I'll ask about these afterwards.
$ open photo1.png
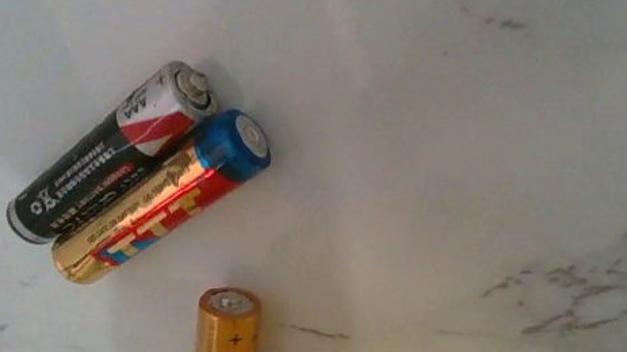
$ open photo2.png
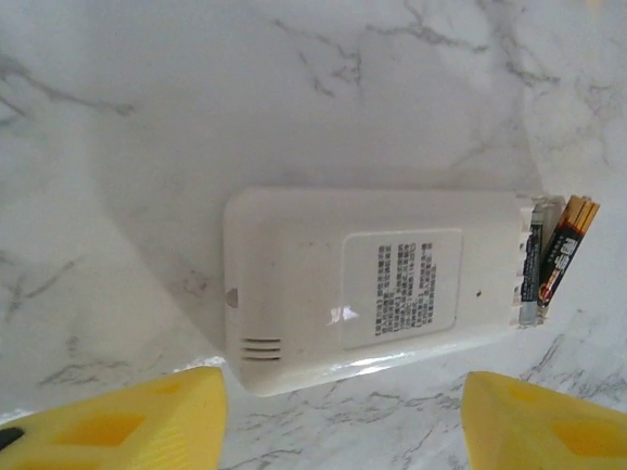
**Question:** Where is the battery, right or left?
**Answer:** right

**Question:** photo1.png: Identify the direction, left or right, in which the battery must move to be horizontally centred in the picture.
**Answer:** right

